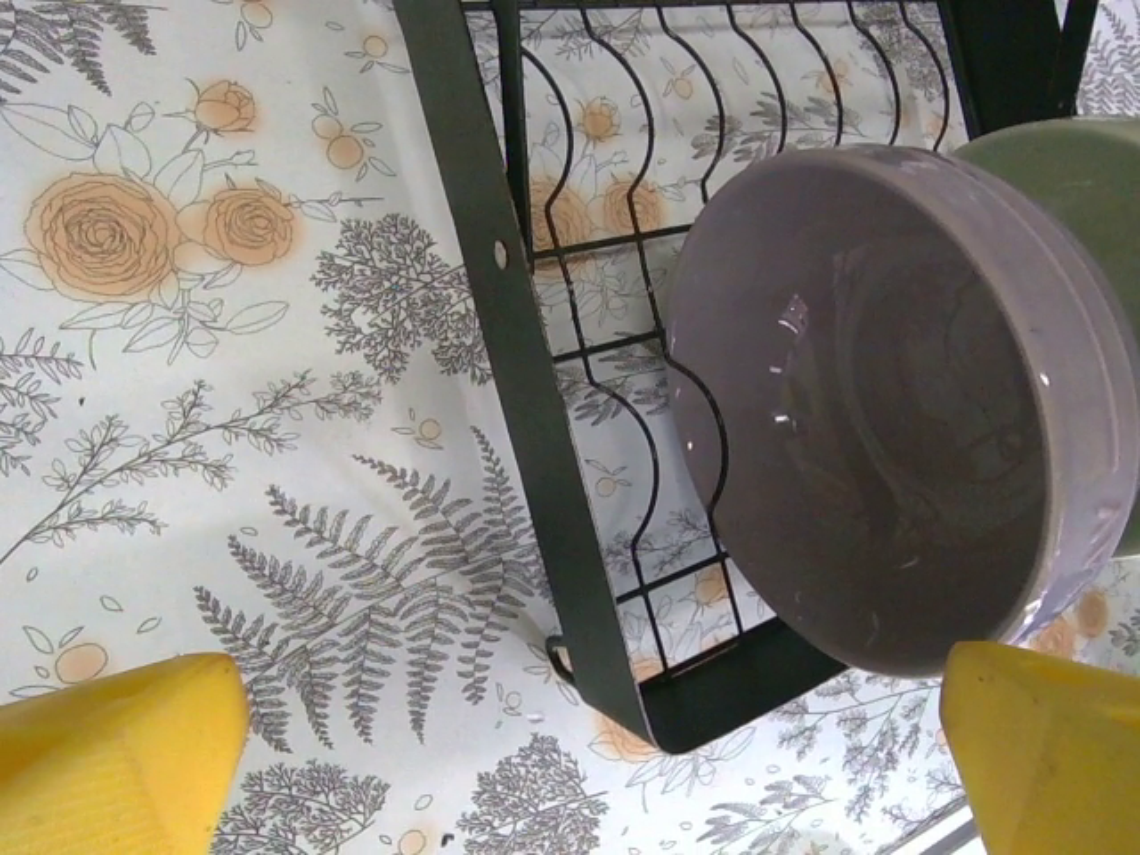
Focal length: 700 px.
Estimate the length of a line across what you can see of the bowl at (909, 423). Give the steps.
Real span ~ 13.7 cm
Edges: (896, 149), (913, 674)
Span in pixels = sqrt((913 - 896)**2 + (674 - 149)**2) = 525 px
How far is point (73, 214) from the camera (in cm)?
20.9
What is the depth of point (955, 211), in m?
0.146
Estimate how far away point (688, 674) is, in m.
0.251
